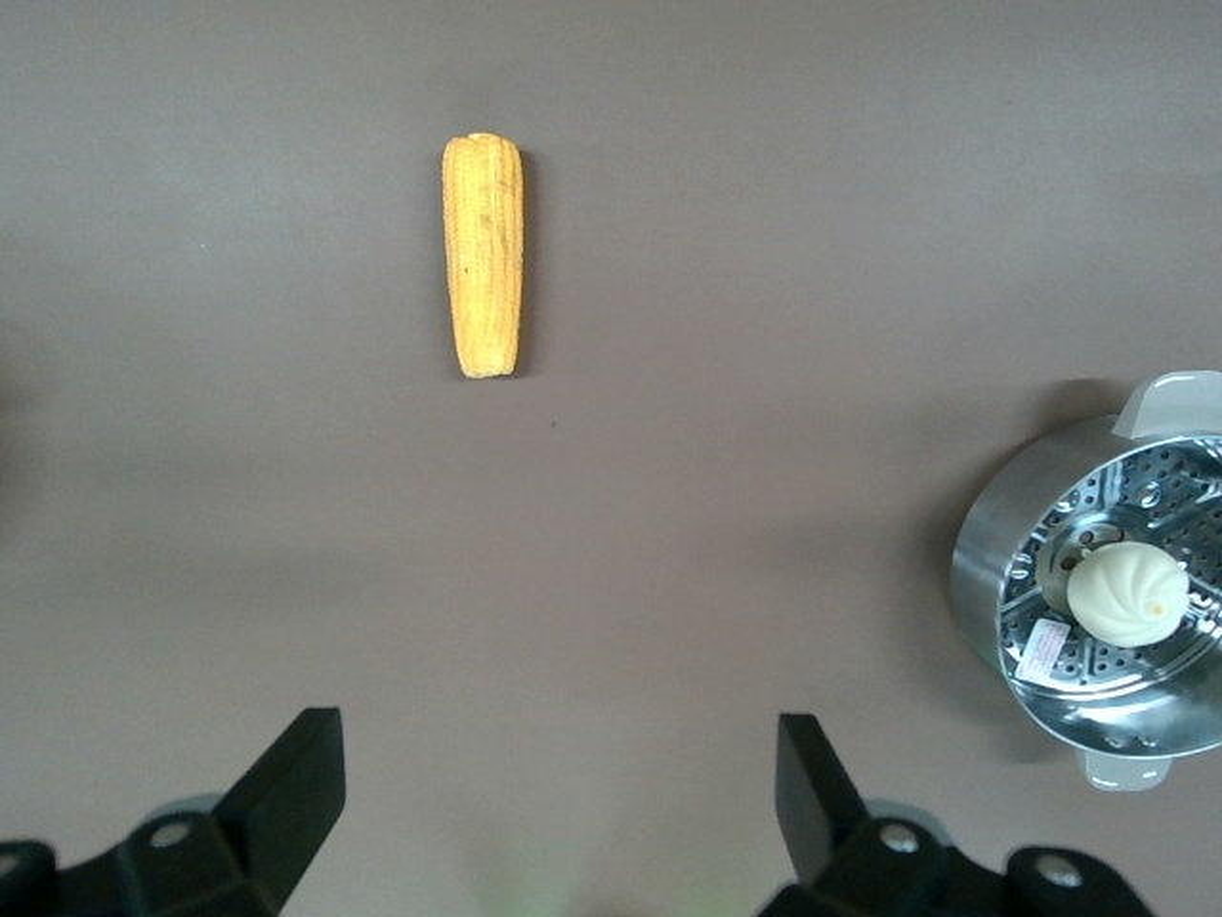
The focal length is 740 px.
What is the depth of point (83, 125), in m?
0.498
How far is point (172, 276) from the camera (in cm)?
52.3
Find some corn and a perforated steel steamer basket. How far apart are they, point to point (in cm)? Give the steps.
Corn: at (482, 163), depth: about 46.4 cm
Perforated steel steamer basket: at (1135, 476), depth: about 54.8 cm
Offset in the image plane: about 51.3 cm
Depth offset = 54.8 - 46.4 = 8.4 cm
Total distance = sqrt(offset in the image plane^2 + depth offset^2) = sqrt(51.3^2 + 8.4^2) = 52.0 cm
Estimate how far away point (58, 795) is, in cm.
63.3
